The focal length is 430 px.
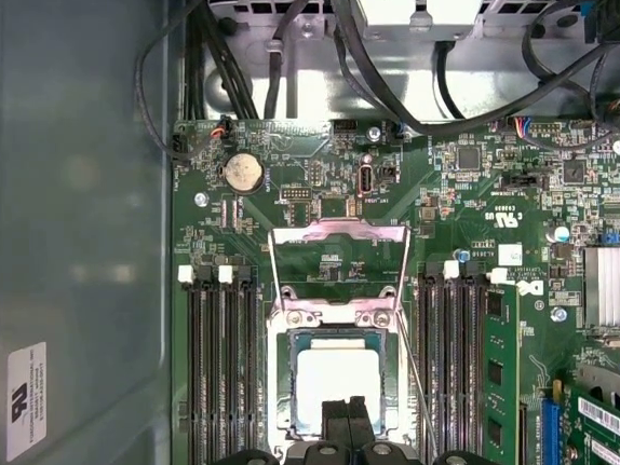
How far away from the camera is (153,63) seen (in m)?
0.219

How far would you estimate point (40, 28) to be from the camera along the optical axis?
13.4 centimetres

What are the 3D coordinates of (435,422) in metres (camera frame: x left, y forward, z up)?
(-0.068, 0.225, -0.102)

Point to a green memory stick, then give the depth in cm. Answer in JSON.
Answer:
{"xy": [501, 380], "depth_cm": 20.5}

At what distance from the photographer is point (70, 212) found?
14.8 centimetres

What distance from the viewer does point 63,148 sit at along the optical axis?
0.144m

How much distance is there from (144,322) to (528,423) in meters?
0.208

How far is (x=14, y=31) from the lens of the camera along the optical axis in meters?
0.123

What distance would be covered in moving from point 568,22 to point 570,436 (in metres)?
0.228

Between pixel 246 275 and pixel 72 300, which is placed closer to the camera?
pixel 72 300

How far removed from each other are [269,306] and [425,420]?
0.340 ft

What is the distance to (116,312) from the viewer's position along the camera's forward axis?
7.04 inches

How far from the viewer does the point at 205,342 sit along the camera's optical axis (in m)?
0.231

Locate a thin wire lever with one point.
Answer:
(425,407)

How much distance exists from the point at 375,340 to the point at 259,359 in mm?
63

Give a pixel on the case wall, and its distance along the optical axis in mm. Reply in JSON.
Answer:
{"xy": [76, 195], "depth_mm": 151}

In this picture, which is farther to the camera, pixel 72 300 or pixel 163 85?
pixel 163 85

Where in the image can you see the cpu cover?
(339, 228)

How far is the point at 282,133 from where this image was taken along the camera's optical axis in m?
0.237

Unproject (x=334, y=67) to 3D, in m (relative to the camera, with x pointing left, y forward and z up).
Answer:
(-0.014, 0.252, 0.097)

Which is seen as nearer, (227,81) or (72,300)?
(72,300)
